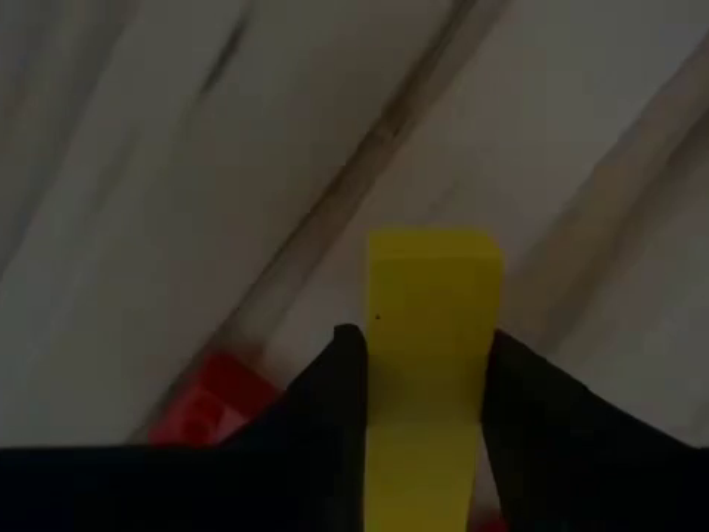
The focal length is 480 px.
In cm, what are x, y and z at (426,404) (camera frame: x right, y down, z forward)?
(1.5, 2.9, 9.8)

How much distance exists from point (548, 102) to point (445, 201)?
0.04 meters

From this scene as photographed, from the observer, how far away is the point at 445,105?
11.8 cm

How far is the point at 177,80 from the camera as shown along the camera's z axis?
12.0 centimetres

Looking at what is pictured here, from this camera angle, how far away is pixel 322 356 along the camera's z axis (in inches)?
3.44

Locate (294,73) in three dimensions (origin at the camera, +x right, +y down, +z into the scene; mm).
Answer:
(-14, -47, 118)

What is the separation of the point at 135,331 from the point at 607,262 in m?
0.14

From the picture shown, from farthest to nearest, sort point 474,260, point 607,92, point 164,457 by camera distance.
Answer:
1. point 607,92
2. point 474,260
3. point 164,457

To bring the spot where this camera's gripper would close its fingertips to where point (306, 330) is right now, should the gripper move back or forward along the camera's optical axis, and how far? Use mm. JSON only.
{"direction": "forward", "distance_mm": 30}

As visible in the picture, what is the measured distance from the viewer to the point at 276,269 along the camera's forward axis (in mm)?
134

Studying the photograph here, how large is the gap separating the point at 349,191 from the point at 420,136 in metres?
0.02

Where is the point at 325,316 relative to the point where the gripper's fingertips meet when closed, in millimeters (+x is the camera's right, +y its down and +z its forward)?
(-25, -6, 29)

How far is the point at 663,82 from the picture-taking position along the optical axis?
114 millimetres

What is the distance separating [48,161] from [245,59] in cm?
5.8

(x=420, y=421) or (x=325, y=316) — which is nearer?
(x=420, y=421)

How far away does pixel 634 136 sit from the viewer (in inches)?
4.66

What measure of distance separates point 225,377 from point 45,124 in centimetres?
7.9

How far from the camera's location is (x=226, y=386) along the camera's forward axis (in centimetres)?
13.2

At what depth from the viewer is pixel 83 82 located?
121 millimetres

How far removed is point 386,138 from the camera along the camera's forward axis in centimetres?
12.1

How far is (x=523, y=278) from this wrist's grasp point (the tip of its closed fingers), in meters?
0.04

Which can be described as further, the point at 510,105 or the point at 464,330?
the point at 510,105

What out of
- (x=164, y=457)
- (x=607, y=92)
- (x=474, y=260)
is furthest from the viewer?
(x=607, y=92)

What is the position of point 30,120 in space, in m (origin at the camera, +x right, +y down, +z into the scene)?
(-0.081, -0.036, 0.124)

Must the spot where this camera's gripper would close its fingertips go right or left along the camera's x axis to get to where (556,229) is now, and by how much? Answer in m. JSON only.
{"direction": "right", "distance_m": 0.038}

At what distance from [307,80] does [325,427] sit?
3.43 inches
